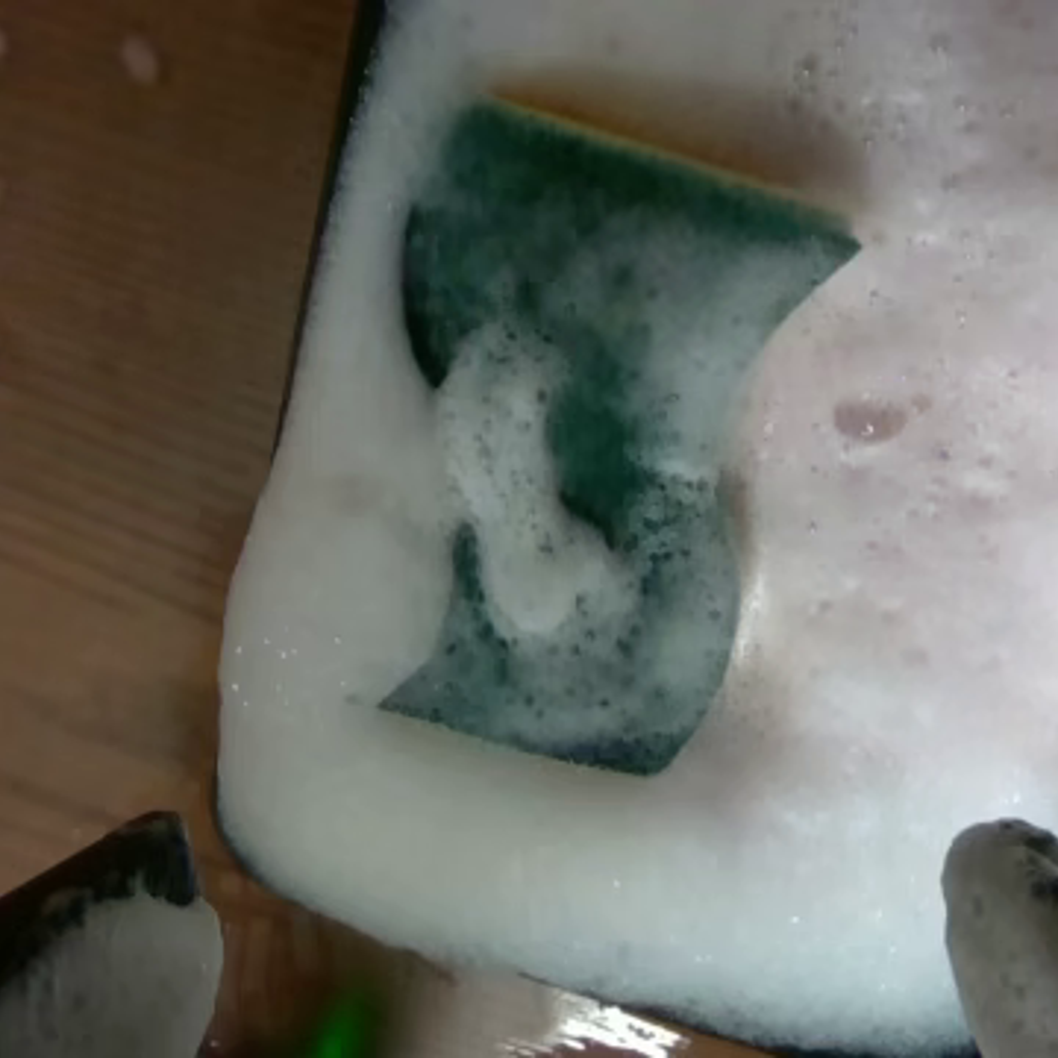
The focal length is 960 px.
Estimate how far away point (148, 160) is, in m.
0.188
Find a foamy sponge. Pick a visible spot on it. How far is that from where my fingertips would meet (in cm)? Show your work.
Where the fingertips would meet: at (572, 869), depth ≈ 9.5 cm
Foamy sponge: at (612, 265), depth ≈ 15.3 cm
Forward = object depth − fingertip depth = 15.3 − 9.5 = 5.8 cm
Right of the fingertips ≈ 0.6 cm
Down from the fingertips ≈ -7.6 cm
Distance = √(forward² + right² + down²) = √(5.8² + 0.6² + (-7.6)²) = 9.6 cm
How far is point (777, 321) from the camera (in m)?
0.154
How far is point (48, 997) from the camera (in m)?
0.071
